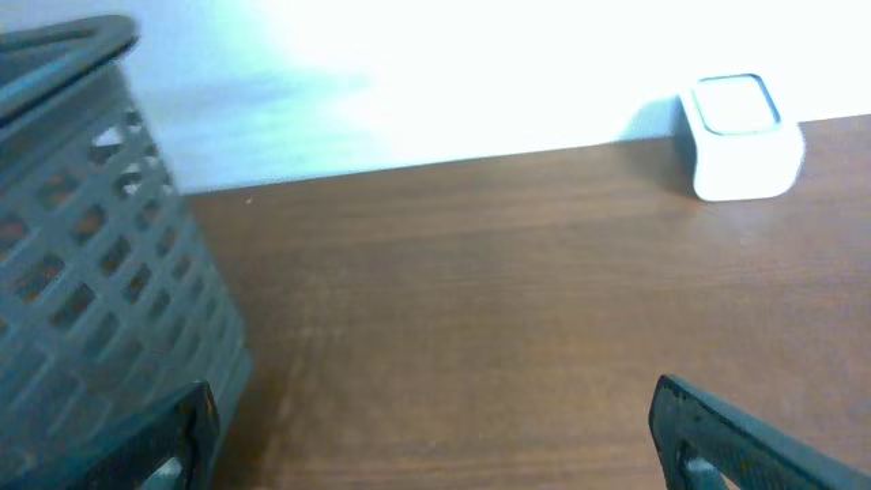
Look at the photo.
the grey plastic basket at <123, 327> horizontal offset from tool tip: 17 centimetres left.
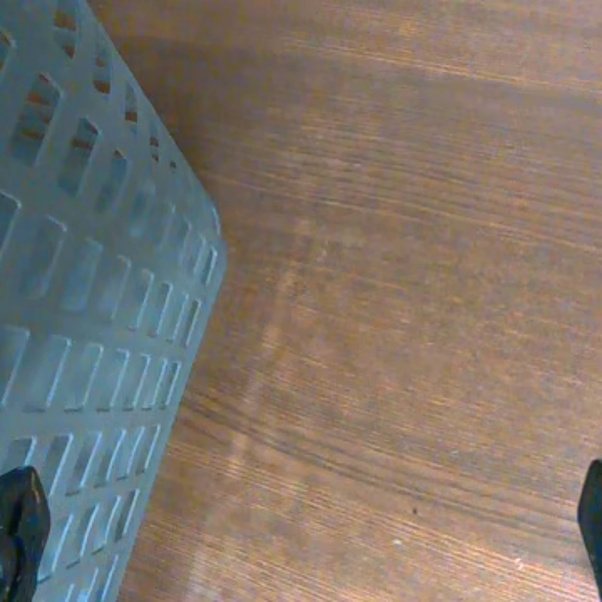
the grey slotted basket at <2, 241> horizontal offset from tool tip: 9 centimetres left.
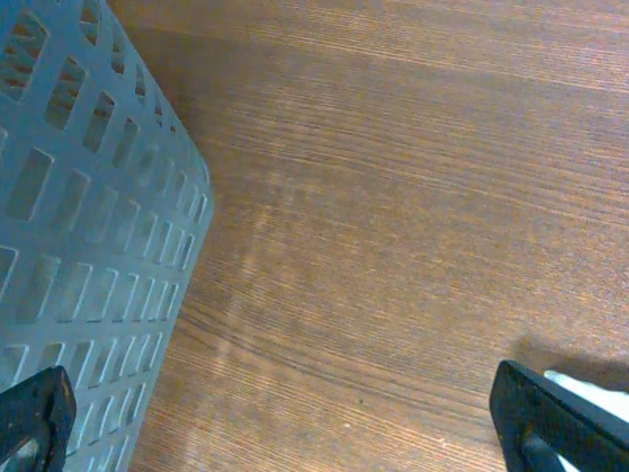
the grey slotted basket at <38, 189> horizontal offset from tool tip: 9 centimetres left.
